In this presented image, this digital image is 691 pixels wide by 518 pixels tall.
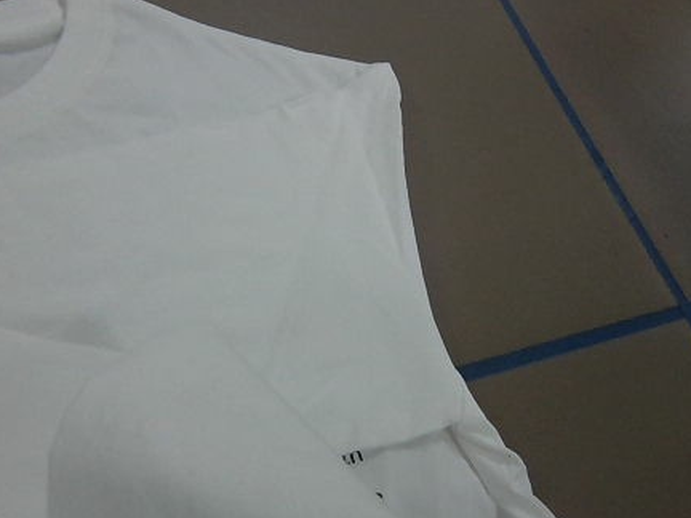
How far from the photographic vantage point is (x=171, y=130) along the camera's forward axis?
42.9 cm

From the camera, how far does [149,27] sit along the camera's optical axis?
18.27 inches

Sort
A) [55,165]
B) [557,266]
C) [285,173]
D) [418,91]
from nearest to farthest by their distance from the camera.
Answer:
[55,165]
[285,173]
[557,266]
[418,91]

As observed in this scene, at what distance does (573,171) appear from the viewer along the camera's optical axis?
1.726ft

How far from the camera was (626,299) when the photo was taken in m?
0.475

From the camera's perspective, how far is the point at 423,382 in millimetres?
386

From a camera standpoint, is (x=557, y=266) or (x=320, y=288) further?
(x=557, y=266)

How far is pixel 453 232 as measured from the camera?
0.458m

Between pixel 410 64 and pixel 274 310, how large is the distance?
23.2 cm

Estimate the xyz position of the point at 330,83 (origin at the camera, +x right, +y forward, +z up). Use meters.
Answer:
(-0.010, 0.491, 0.115)

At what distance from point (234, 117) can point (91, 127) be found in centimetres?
8.0

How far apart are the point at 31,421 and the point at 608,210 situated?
38.7 centimetres

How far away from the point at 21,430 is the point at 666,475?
1.096ft

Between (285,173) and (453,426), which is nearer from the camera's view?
(453,426)

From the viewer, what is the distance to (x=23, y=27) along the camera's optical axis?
0.433 metres

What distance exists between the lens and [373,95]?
499 millimetres

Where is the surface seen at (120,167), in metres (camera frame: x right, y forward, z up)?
(-0.119, 0.405, 0.049)

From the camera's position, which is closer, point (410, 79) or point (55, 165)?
point (55, 165)

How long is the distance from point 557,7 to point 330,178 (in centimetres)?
31.8

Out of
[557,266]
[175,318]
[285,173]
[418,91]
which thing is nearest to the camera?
[175,318]

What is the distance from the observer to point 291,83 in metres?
0.479

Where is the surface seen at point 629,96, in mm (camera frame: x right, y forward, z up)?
(234, 599, 134)

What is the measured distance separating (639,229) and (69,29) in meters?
0.392
